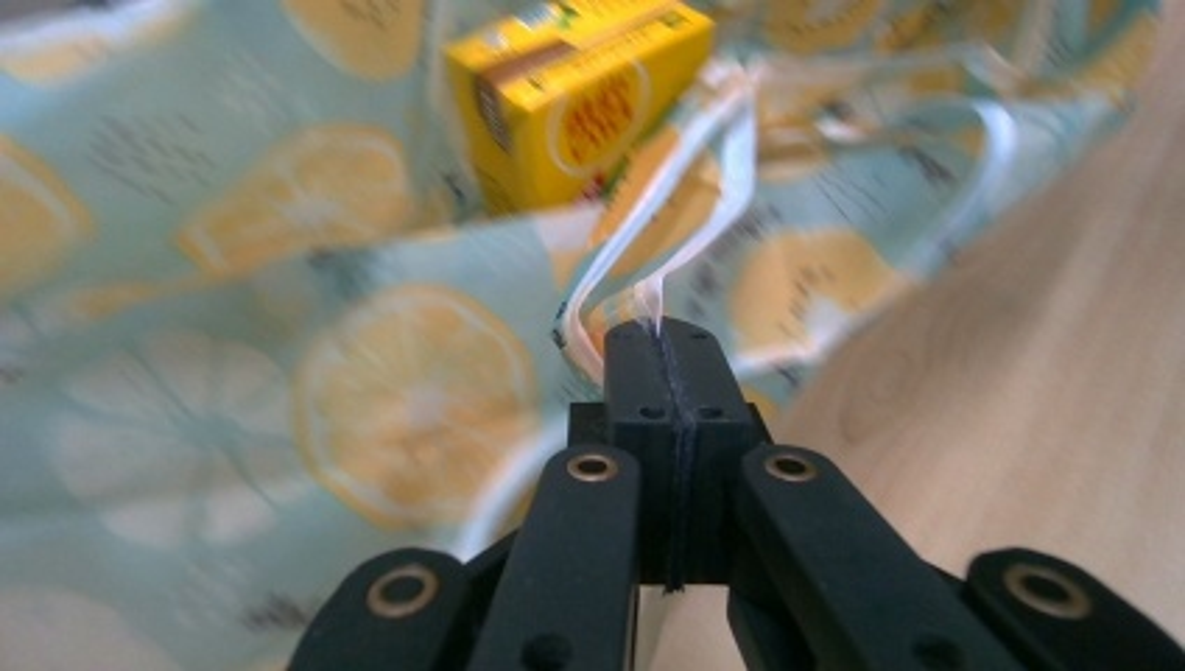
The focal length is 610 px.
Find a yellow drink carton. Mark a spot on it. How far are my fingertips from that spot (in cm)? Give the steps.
Where the fingertips would meet: at (644, 376), depth: about 11.4 cm
Yellow drink carton: at (568, 76), depth: about 15.2 cm
Forward = object depth - fingertip depth = 15.2 - 11.4 = 3.8 cm
Right of the fingertips: about -1.6 cm
Down from the fingertips: about -7.3 cm
Total distance = sqrt(forward^2 + right^2 + down^2) = sqrt(3.8^2 + (-1.6)^2 + (-7.3)^2) = 8.4 cm
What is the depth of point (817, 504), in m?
0.06
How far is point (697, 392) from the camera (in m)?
0.08
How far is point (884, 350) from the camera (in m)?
0.23
